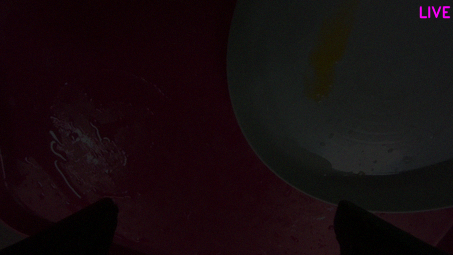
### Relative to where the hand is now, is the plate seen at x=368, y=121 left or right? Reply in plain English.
The plate seen at x=368, y=121 is positioned to the gripper's right.

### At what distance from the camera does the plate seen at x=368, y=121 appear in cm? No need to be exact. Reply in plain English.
The plate seen at x=368, y=121 appears at a camera distance of 15 centimetres.

